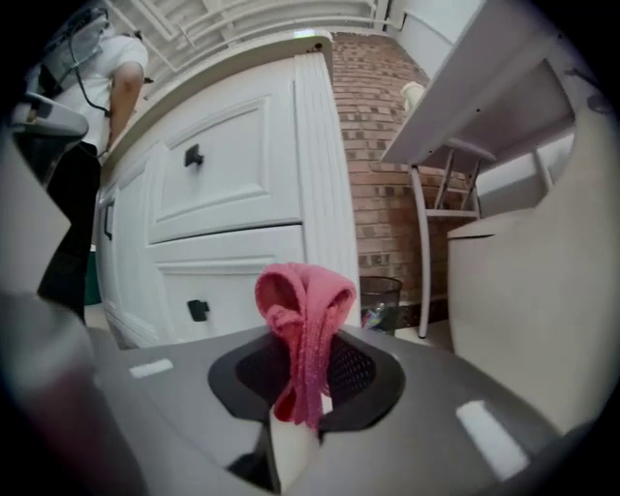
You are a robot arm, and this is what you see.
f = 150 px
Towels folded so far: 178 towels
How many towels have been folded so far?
178 towels
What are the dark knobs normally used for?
Pulling drawers open
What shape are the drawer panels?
Rectangular
Need the closer of the drawer fronts at (228, 175) and the cloth at (302, 321) to the camera.
the cloth
What's the range from the camera to the spot at (380, 301) (centimetres)? No need to be exact.
39 centimetres
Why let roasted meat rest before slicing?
Resting helps the meat keep more of its juices when it is cut.
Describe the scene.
A pink cloth is held up close to the camera, in front of white cabinets with dark handles. A brick wall, a mesh basket and a white table-like piece of furniture are behind it. Part of a person in a white top and dark trousers is on the left.
